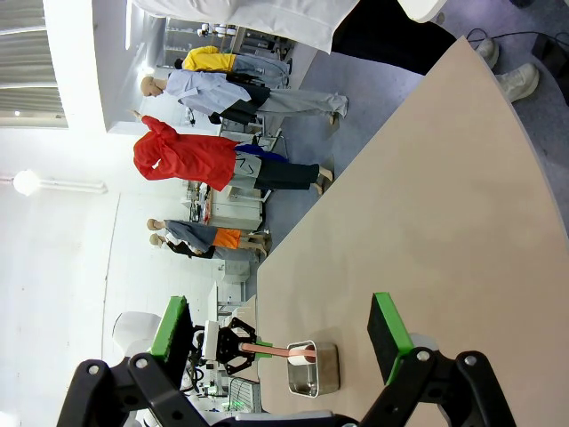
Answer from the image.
The camera sees the table near [427, 196] at a depth of 0.454 m.
Pixel [530, 197] sits 0.283 m from the camera.
The distance from the camera to pixel [373, 183] is 0.597 m.
Pixel [211, 141] is farther from the camera than pixel [299, 312] by 1.677 m.
From the lens, pixel [315, 124] is about 3.088 m away.
